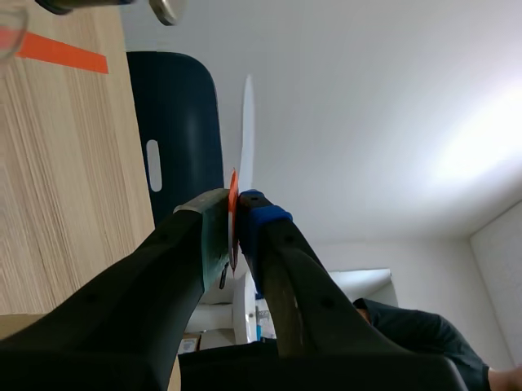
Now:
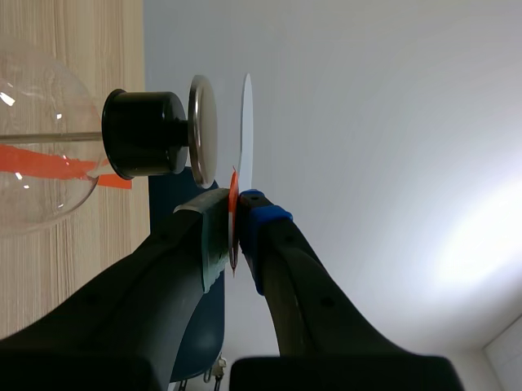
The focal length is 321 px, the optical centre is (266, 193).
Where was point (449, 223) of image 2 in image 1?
[457, 117]
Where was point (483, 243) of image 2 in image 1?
[489, 138]
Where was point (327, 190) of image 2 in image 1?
[331, 80]
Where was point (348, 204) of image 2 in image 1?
[353, 97]
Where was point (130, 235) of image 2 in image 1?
[113, 126]
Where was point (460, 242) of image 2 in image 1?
[466, 137]
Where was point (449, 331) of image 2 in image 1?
[440, 222]
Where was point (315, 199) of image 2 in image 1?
[317, 92]
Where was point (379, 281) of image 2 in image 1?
[379, 177]
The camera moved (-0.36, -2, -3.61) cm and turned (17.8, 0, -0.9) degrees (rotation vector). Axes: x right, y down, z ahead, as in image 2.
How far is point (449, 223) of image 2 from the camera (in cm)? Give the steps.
In image 1: (457, 117)
Lens distortion: small
With the camera's turn undone = (457, 117) rotated by (-17.8, 0, 0.9) degrees = (453, 221)
Shift in x = 453 - 449 = 4 px, too small to triangulate
Depth by eye ≈ 125.5 cm
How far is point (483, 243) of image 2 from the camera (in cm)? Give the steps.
In image 1: (489, 138)
Lens distortion: small
With the camera's turn undone = (489, 138) rotated by (-17.8, 0, 0.9) degrees = (488, 242)
Shift in x = 488 - 483 = 5 px, too small to triangulate
Depth by eye ≈ 132.0 cm
